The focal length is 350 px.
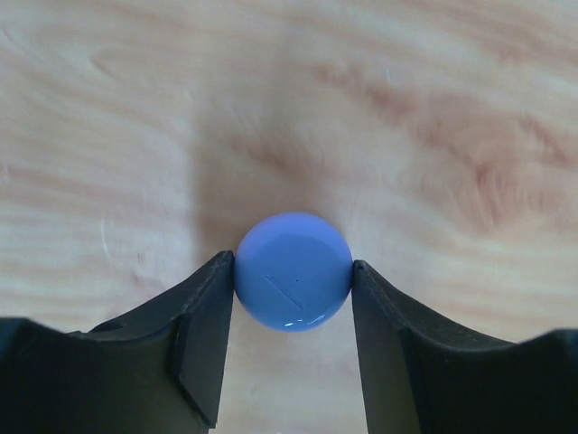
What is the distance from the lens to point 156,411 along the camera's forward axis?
0.067 meters

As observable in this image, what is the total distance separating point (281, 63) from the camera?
0.459 feet

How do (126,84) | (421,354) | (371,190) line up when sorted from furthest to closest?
(371,190) > (126,84) > (421,354)

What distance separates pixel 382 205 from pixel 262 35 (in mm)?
86

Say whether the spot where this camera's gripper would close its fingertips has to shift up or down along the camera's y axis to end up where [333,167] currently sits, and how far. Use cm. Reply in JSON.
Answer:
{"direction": "up", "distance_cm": 4.1}

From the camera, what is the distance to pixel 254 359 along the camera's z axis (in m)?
0.168

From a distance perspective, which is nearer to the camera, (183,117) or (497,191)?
(183,117)

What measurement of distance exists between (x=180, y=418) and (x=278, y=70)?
123 mm

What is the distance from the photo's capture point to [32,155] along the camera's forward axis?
13.6 cm

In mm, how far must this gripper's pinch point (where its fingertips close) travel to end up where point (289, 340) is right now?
43

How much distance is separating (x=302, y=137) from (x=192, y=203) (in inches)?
2.12

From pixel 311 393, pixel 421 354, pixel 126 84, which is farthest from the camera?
pixel 311 393

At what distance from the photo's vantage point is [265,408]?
0.575 feet

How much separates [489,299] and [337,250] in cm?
9.9

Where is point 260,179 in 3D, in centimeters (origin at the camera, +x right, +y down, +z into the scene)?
(-1.4, -1.7, 14.9)

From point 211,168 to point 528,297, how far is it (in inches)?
6.67

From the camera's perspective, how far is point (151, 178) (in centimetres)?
14.4

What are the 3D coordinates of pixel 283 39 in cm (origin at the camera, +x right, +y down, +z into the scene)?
(-0.5, -7.1, 13.8)

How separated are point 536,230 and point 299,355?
0.131 m

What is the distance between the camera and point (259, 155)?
0.483 feet

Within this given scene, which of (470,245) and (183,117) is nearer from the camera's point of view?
(183,117)

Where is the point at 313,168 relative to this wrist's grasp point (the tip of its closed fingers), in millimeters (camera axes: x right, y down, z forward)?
(9, -40, 2)

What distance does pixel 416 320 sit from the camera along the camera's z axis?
8.2 centimetres

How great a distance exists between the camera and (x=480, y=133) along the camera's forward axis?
156 mm

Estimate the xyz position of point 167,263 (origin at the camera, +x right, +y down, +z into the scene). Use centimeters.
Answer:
(-5.5, 1.9, 15.3)

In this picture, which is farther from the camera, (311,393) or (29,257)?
(311,393)

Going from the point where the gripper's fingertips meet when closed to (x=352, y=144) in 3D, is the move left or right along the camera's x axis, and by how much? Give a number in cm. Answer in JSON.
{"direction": "right", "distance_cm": 2.6}
